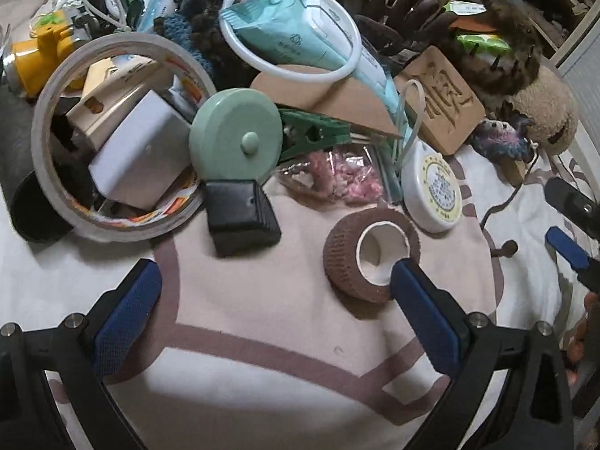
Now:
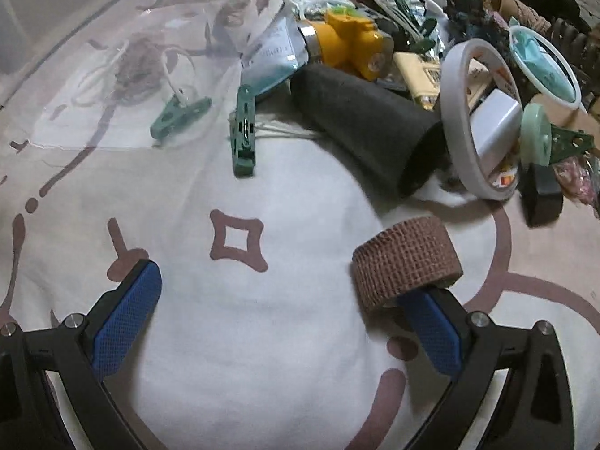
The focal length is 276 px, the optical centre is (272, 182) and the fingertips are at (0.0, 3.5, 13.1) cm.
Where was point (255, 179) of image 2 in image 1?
out of view
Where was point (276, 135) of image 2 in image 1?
out of view
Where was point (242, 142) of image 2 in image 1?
out of view
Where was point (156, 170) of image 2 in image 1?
out of view
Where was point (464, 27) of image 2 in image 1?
[180, 2]
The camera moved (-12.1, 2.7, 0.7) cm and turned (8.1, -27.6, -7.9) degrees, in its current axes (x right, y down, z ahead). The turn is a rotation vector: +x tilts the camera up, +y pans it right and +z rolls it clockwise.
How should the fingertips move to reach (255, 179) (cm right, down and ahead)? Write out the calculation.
Same point in image 1: out of view, so can't triangulate
Estimated depth ≈ 14.1 cm
Right of the camera = (x − centre x) × depth ÷ focal length = (255 − 272) × 14.1 ÷ 276 = -0.9 cm
Down from the camera = (y − centre y) × depth ÷ focal length = (179 − 182) × 14.1 ÷ 276 = -0.2 cm
Offset = (right, down, depth) − fingertips = (-0.9, -0.2, 14.1) − (0.0, 3.5, 13.1) = (-0.9, -3.7, 1.0) cm
Between the fingers? no
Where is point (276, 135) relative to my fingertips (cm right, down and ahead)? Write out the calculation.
Same point in image 1: out of view, so can't triangulate
Estimated depth ≈ 16.3 cm
Right of the camera = (x − centre x) × depth ÷ focal length = (276 − 272) × 16.3 ÷ 276 = 0.2 cm
Down from the camera = (y − centre y) × depth ÷ focal length = (135 − 182) × 16.3 ÷ 276 = -2.8 cm
Offset = (right, down, depth) − fingertips = (0.2, -2.8, 16.3) − (0.0, 3.5, 13.1) = (0.2, -6.3, 3.2) cm
Between the fingers? no
